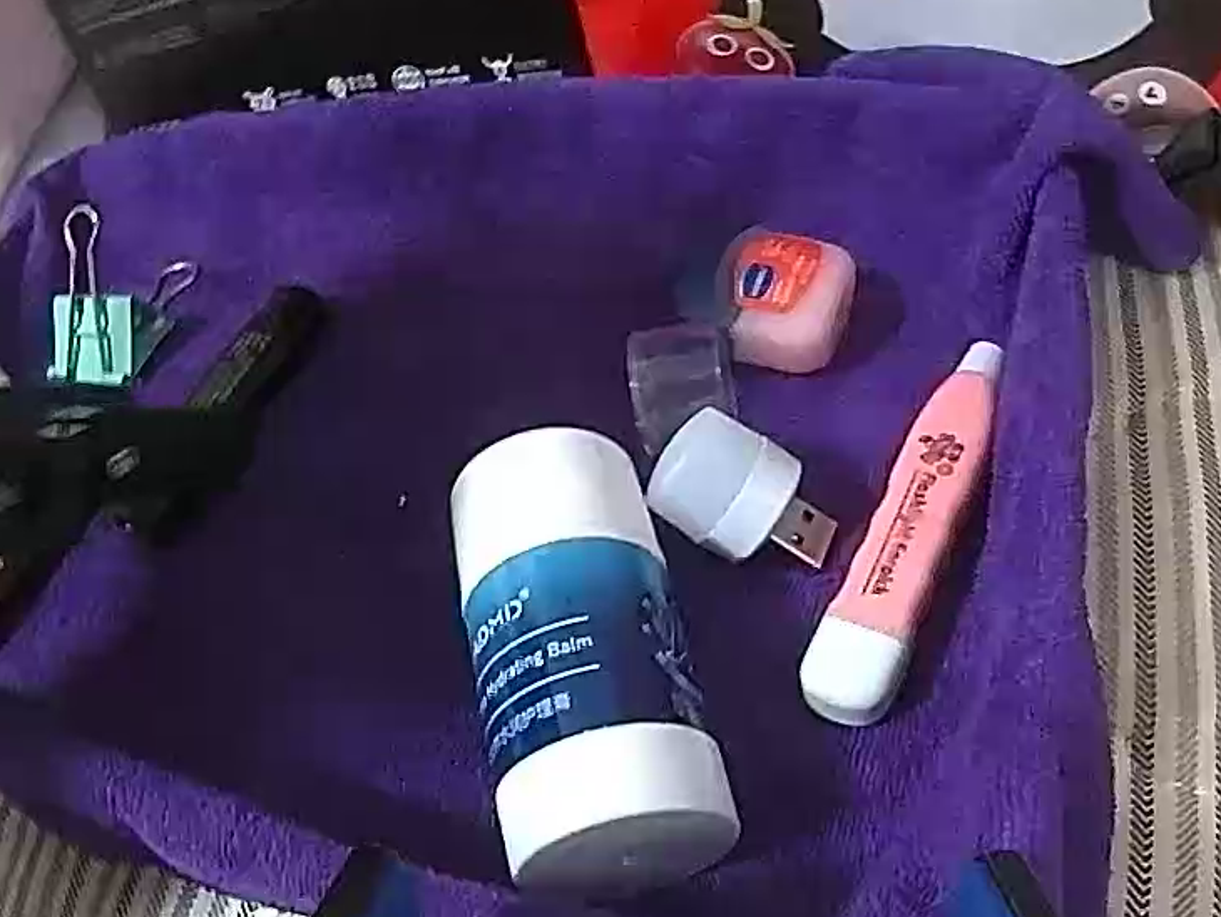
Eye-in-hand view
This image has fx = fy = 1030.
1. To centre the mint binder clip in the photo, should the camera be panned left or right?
Left
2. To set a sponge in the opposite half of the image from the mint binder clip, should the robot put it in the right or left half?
Right
